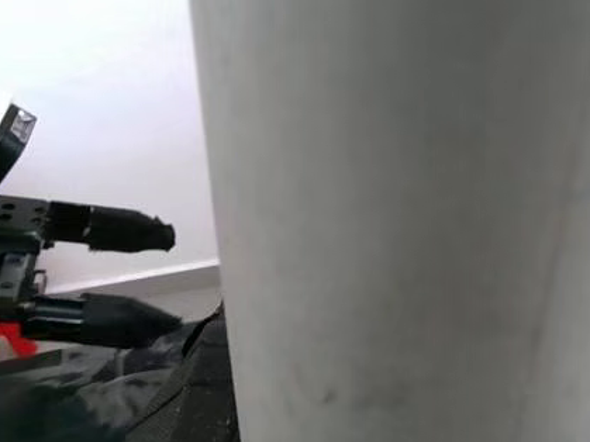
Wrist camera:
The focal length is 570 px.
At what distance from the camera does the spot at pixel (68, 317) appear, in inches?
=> approximately 11.0 inches
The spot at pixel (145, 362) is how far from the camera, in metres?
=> approximately 0.301 metres
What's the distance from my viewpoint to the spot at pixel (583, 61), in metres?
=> approximately 0.039 metres
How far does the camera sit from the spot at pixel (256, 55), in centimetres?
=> approximately 4.5 centimetres
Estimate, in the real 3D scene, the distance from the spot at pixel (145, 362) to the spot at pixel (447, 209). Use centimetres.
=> approximately 28.3 centimetres
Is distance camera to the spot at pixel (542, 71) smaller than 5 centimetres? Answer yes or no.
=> yes
